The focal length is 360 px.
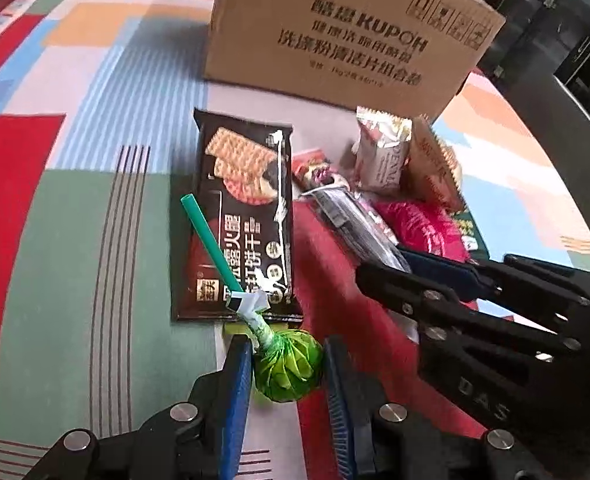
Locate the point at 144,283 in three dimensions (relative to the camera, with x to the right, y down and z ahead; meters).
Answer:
(-0.075, 0.021, 0.167)

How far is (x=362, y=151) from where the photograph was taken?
24.1cm

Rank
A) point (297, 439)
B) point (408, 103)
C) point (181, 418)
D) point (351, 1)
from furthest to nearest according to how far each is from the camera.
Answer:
point (408, 103), point (351, 1), point (297, 439), point (181, 418)

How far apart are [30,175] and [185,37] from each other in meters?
0.222

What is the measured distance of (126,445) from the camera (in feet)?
0.214

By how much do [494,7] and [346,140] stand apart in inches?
77.87

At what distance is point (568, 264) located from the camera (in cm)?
33.2

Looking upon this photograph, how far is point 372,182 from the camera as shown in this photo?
24.0 cm

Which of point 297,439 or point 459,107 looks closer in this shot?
point 297,439

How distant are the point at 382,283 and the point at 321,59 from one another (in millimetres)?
197

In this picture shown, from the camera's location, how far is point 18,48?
0.234 metres

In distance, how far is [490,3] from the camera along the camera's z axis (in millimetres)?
1451

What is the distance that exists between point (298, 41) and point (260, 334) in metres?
0.227

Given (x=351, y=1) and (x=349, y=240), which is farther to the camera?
(x=351, y=1)

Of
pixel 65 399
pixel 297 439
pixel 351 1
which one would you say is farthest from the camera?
pixel 351 1

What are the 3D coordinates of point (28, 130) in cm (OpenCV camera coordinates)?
(-18.4, -7.8, 19.0)

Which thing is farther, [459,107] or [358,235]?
[459,107]

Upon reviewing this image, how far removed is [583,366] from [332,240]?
16.1cm

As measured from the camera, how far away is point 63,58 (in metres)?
0.242

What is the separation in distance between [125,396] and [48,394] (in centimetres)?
3.8

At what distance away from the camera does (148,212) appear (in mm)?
190

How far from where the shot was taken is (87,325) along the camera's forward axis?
14.5 centimetres

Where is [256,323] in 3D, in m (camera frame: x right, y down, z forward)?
(-0.013, 0.029, 0.121)
